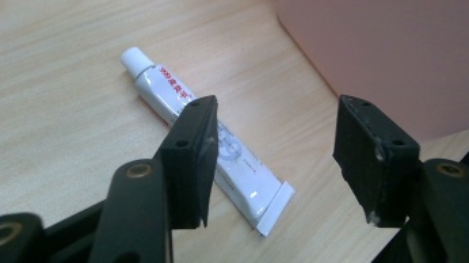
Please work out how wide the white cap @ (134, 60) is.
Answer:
~1.3 cm
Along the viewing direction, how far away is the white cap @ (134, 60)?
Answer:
~17.1 cm
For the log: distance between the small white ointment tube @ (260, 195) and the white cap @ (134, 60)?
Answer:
~10.6 cm
